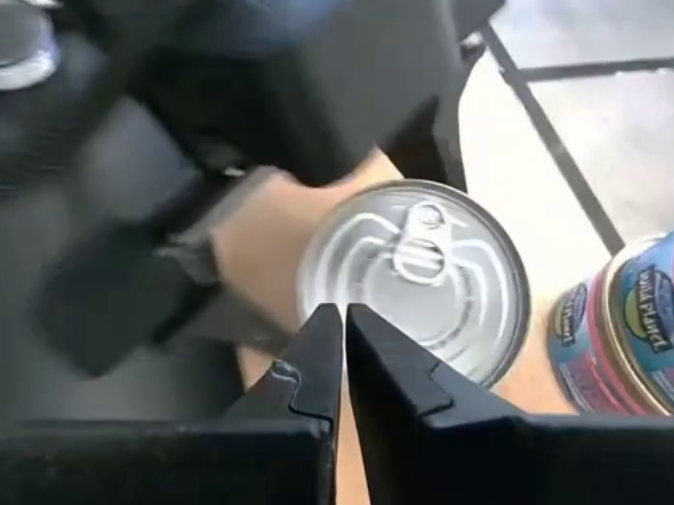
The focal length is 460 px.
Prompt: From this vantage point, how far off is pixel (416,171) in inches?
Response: 7.6

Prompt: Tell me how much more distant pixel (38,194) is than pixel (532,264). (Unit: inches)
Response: 4.7

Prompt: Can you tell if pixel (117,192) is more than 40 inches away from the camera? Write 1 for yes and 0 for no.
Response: 0

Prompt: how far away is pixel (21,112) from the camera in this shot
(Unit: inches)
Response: 15.1

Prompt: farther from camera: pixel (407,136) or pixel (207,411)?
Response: pixel (207,411)

